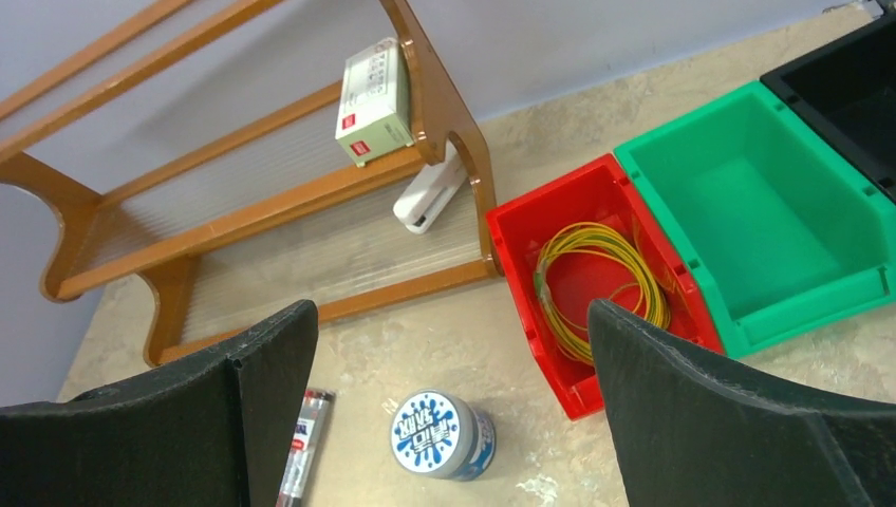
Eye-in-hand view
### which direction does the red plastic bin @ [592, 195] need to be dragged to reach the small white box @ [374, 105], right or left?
left

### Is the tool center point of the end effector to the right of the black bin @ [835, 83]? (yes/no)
No.

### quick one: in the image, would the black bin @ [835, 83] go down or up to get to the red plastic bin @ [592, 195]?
down

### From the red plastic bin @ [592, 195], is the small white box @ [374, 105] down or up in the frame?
up

